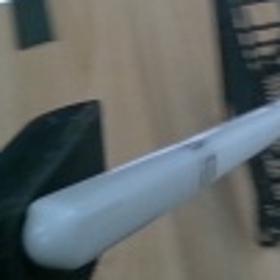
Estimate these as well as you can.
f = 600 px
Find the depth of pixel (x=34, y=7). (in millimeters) 353 millimetres
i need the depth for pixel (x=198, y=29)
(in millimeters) 328 millimetres
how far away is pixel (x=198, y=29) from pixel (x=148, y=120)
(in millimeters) 62 millimetres
